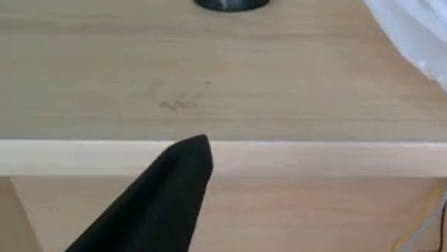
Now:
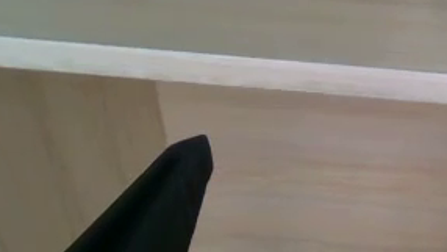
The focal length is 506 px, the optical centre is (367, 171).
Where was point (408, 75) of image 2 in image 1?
[74, 135]
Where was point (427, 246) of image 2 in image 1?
out of view
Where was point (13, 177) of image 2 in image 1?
out of view
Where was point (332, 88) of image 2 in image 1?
out of view
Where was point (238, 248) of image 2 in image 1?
out of view
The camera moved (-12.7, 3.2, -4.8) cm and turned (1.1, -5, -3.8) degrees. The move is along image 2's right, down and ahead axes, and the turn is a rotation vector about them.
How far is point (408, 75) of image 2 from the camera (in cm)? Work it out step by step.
Same point in image 1: (74, 135)
Lens distortion: small
Corrected for the turn = (74, 135) rotated by (-1.1, 5, 3.8) degrees = (133, 129)
Disparity in x = 133 - 408 = -275 px
Pixels from centre = 133 - 367 = -234 px
Depth = (focal length * move right - pixels from centre * move ahead) / disparity = (506 * (-12.7) - (-234) * (-4.8)) / (-275) = (-6426.2 - 1123.2) / (-275) = -7549.4 / (-275) = 27.5 cm
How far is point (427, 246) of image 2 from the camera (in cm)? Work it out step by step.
Same point in image 1: out of view, so can't triangulate
Depth ~ 91.8 cm
